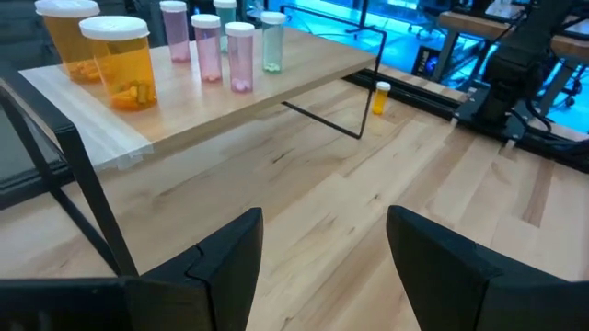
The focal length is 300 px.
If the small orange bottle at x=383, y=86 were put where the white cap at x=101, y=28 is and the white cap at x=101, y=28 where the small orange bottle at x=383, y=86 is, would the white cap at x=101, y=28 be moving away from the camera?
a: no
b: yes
b: yes

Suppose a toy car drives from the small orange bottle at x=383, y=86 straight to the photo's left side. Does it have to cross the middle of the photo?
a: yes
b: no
a: yes

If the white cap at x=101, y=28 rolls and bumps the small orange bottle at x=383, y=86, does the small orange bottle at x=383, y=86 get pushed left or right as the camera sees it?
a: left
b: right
b: right

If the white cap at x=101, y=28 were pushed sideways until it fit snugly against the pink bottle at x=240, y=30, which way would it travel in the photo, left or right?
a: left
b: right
b: right

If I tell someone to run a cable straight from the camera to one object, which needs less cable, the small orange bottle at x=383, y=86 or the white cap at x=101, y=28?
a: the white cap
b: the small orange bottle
a: the white cap

